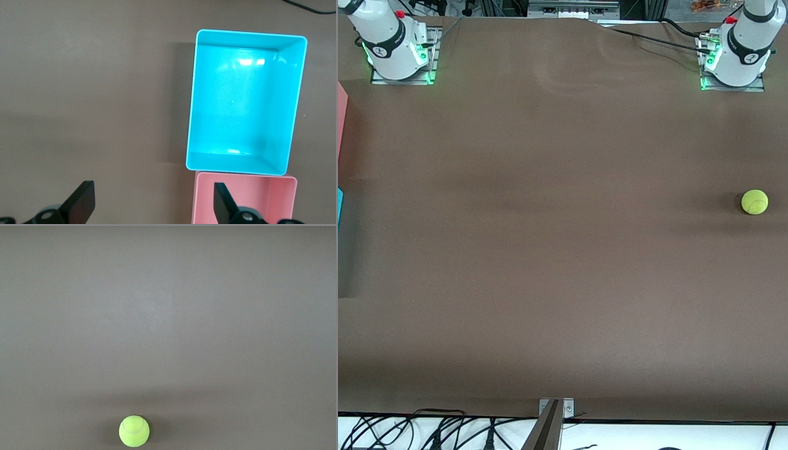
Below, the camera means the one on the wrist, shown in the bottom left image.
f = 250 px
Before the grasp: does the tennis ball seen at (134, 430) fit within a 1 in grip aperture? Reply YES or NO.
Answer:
NO
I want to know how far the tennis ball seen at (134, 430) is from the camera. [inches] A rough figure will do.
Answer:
19
